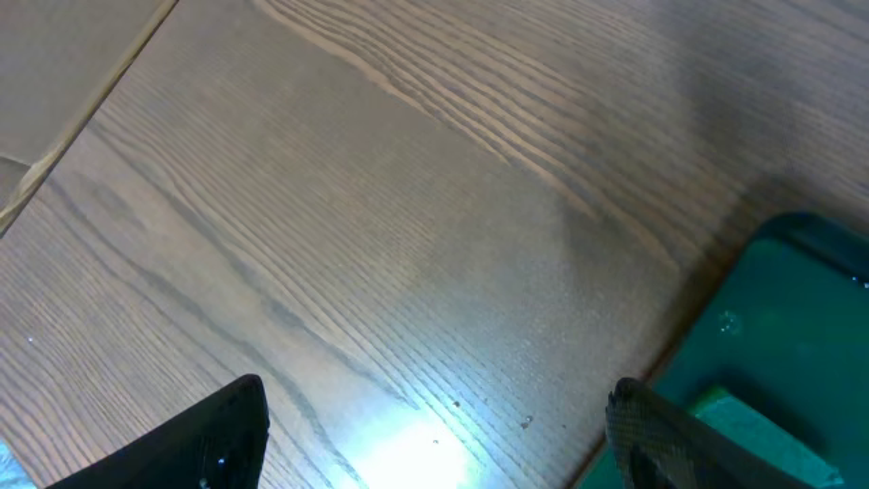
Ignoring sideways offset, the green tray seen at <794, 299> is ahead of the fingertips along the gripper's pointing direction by 16 centimetres.
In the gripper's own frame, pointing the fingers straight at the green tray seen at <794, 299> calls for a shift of 22 centimetres right and 8 centimetres down.
